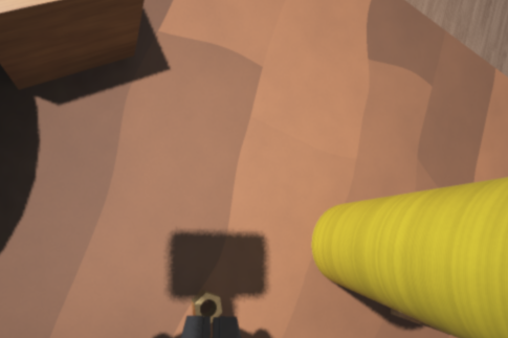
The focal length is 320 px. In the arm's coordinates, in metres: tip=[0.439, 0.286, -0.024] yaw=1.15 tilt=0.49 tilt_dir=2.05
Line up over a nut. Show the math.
Nut: at (214, 308)
Going straight down, the gripper lands at: (186, 304)
Gap right in the image ≈ 0.013 m
Gap up in the image ≈ -0.002 m
Image right, in the arm's axes = (cos(yaw), sin(yaw)) = (cos(1.15), sin(1.15)) = (0.408, 0.913)
Image up, in the arm's axes = (-sin(yaw), cos(yaw)) = (-0.913, 0.408)
Move = gap right * image right + gap up * image up = 0.013 * (0.408, 0.913) + (-0.002) * (-0.913, 0.408) = (0.007, 0.011) m
New position = tip + move = (0.439, 0.286) + (0.007, 0.011) = (0.446, 0.297) m
Length of the move = sqrt(0.007^2 + 0.011^2) = 0.013 m
Lined up already (within 0.02 m)? 0.013 < 0.02, so yes
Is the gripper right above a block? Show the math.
Block: at (50, 9)
Going straight down, the gripper lands at: (186, 304)
Gap right in the image ≈ -0.056 m
Gap up in the image ≈ 0.102 m
Image right, in the arm's axes = (cos(yaw), sin(yaw)) = (cos(1.15), sin(1.15)) = (0.408, 0.913)
Image up, in the arm's axes = (-sin(yaw), cos(yaw)) = (-0.913, 0.408)
Move = gap right * image right + gap up * image up = -0.056 * (0.408, 0.913) + 0.102 * (-0.913, 0.408) = (-0.116, -0.010) m
New position = tip + move = (0.439, 0.286) + (-0.116, -0.010) = (0.323, 0.276) m
Length of the move = sqrt((-0.116)^2 + (-0.010)^2) = 0.116 m
Lined up (within 0.02 m)? 0.116 >= 0.02, so no
